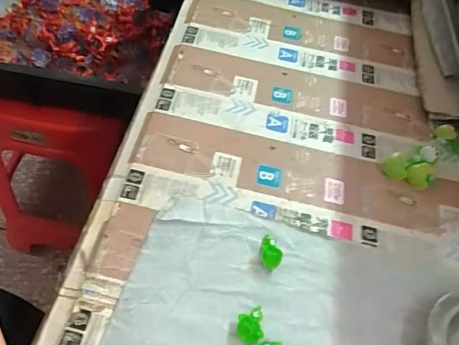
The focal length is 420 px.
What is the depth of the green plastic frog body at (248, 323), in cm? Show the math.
Edges: (254, 307), (254, 344)
Actual size ~ 2.4 cm
Apparent size = 344 - 307 = 37 px
Depth = focal length * actual size / apparent size = 420 * 2.4 / 37 = 27.2 cm
